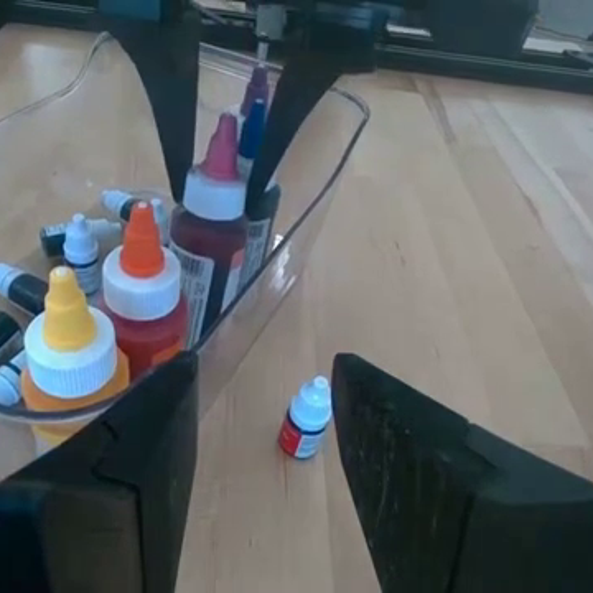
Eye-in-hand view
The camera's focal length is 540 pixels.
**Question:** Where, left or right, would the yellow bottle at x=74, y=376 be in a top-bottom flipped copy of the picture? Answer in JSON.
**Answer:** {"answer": "left"}

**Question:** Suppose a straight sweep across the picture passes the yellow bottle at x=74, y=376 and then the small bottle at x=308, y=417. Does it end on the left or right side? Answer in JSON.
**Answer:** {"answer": "right"}

